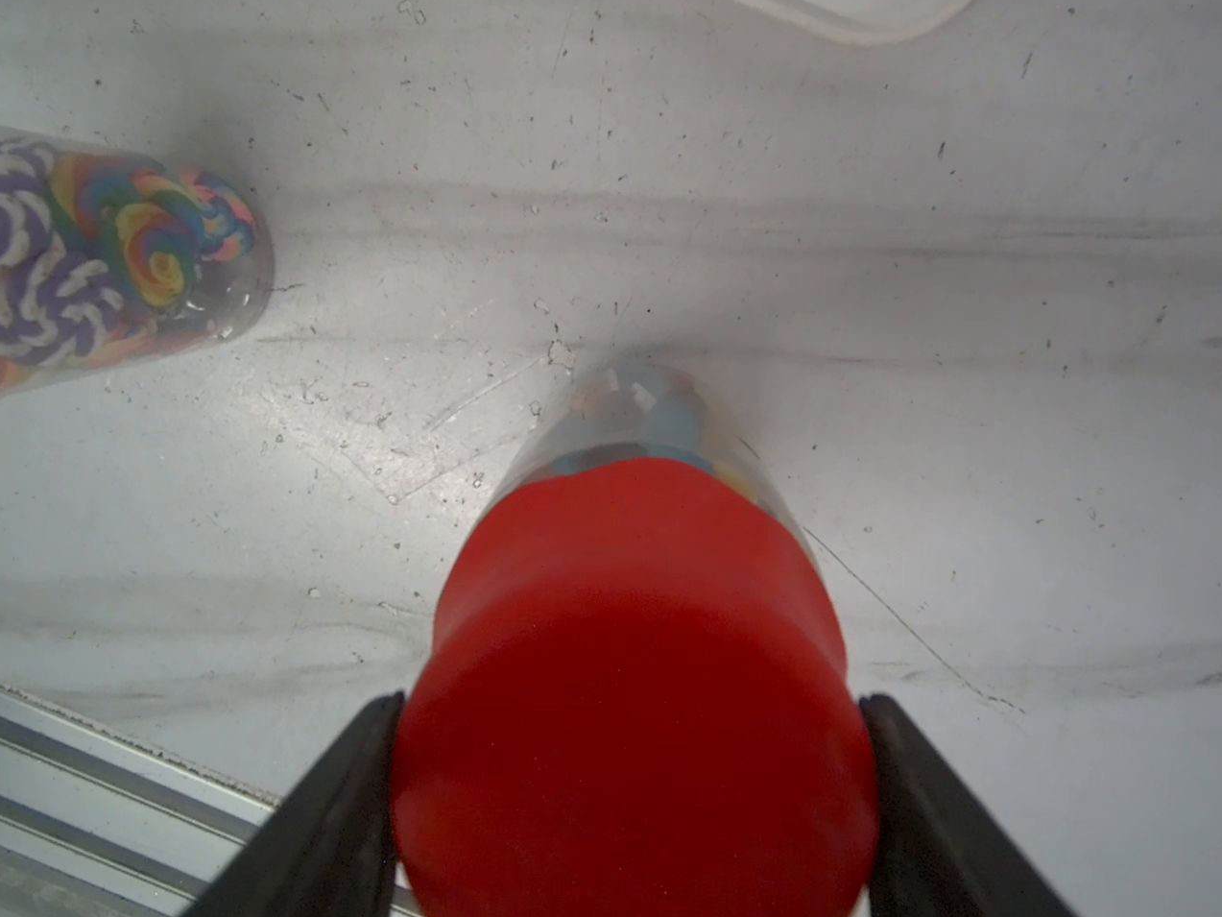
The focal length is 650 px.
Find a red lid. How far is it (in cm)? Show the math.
Position in the image: (634, 759)
Opposite edges: (409, 699), (851, 699)
Size in the image = 851 - 409 = 442 px
Actual size ≈ 5.1 cm
Depth = focal length × actual size / size in the image = 650 × 5.1 / 442 = 7.5 cm
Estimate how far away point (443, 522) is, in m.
0.216
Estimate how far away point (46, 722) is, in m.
0.231
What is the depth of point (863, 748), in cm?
7.7
